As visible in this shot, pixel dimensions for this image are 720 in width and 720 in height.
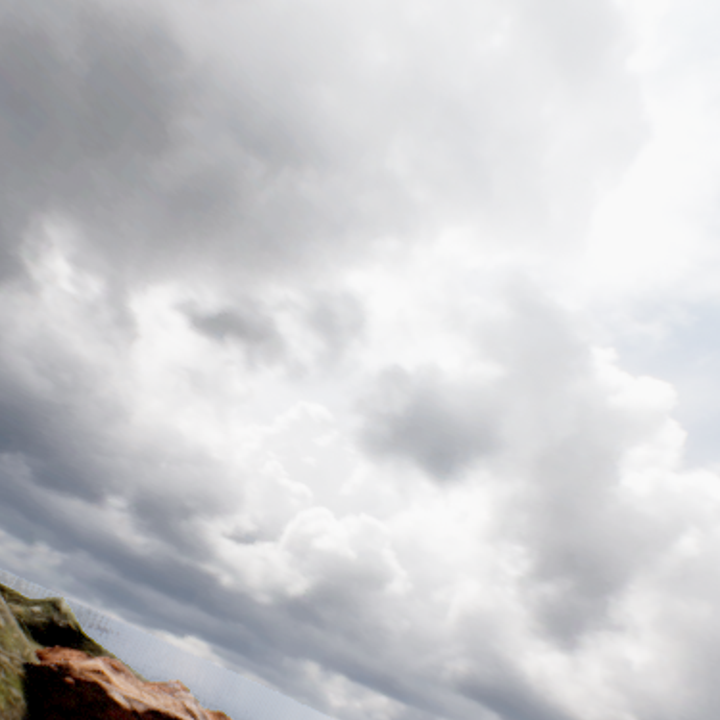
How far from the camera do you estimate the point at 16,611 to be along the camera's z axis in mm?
46283

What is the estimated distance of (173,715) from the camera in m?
31.4

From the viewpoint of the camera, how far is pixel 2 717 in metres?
26.7

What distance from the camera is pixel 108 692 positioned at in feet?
102
